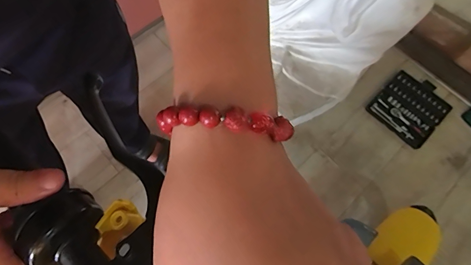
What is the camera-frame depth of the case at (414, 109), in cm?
129.6
